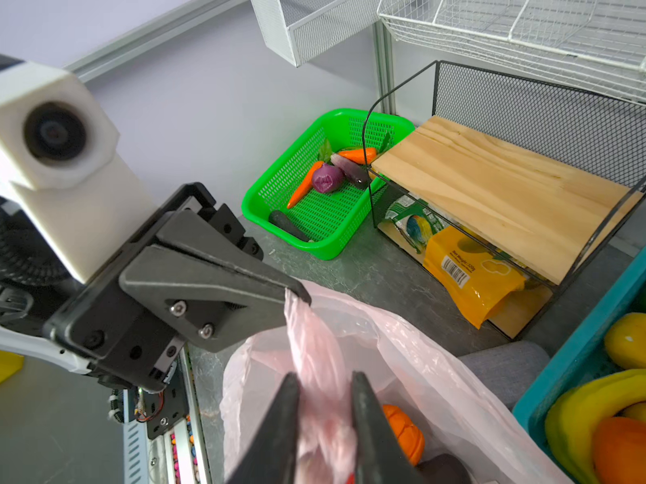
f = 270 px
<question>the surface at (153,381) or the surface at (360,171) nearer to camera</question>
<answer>The surface at (153,381).</answer>
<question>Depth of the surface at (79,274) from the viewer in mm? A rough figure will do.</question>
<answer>123 mm.</answer>
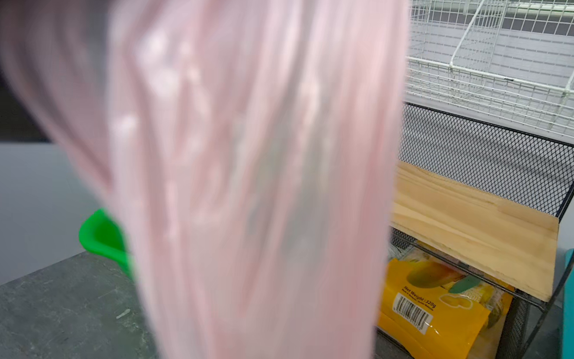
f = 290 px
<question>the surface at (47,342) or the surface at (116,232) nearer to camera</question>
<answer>The surface at (47,342).</answer>
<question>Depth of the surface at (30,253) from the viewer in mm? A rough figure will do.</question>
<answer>518 mm.</answer>
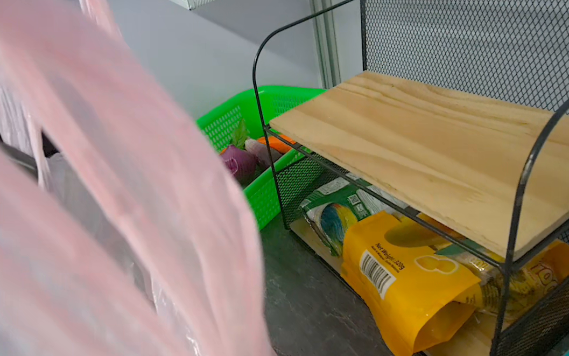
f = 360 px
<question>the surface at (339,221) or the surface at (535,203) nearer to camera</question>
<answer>The surface at (535,203).</answer>
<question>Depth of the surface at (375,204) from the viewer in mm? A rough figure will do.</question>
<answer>459 mm.</answer>
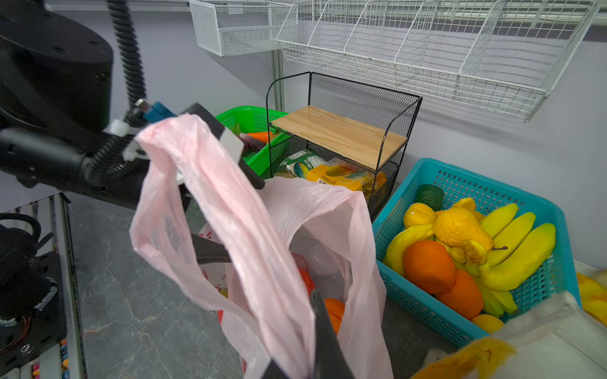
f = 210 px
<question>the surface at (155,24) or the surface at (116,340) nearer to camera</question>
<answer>The surface at (116,340).</answer>
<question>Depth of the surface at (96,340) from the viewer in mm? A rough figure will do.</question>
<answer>329 mm.</answer>
